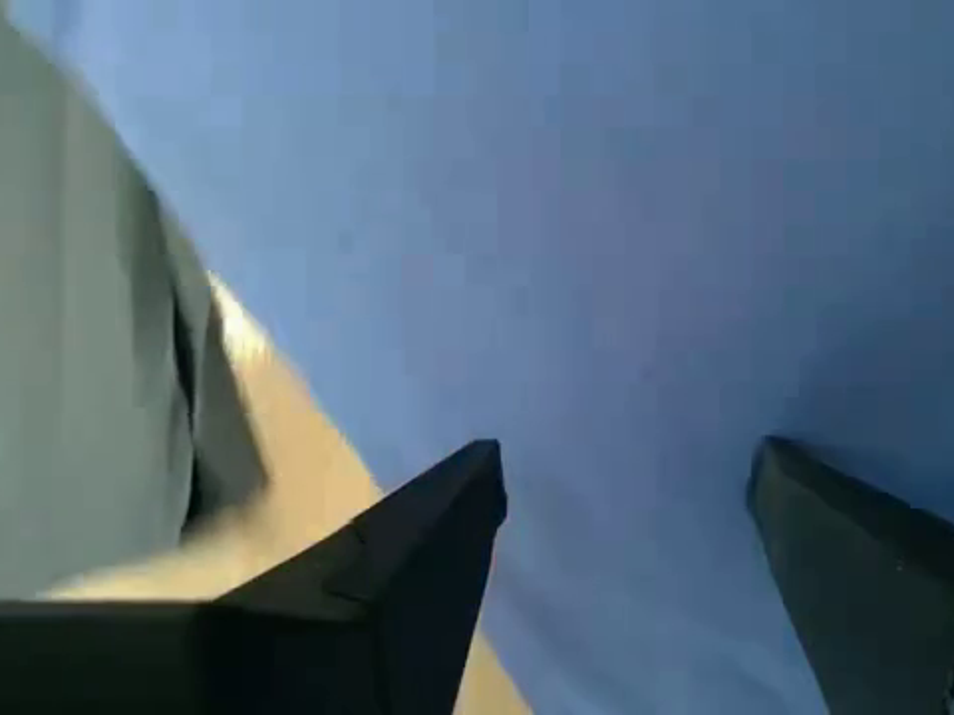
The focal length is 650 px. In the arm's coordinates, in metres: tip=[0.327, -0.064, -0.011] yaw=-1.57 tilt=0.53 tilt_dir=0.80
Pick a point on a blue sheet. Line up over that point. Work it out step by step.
Blue sheet: at (625, 231)
Going straight down, the gripper lands at: (629, 473)
Offset right in the image ≈ 0.001 m
Offset up in the image ≈ 0.041 m
Image right, in the arm's axes = (cos(yaw), sin(yaw)) = (cos(-1.57), sin(-1.57)) = (0.001, -1.000)
Image up, in the arm's axes = (-sin(yaw), cos(yaw)) = (1.000, 0.001)
Move = offset right · image right + offset up · image up = 0.001 · (0.001, -1.000) + 0.041 · (1.000, 0.001) = (0.041, -0.001) m
New position = tip + move = (0.327, -0.064) + (0.041, -0.001) = (0.368, -0.065) m
Distance to move = √(0.041² + (-0.001)²) = 0.041 m
Lined up before the move (within 0.02 m)? 0.041 ≥ 0.02, so no
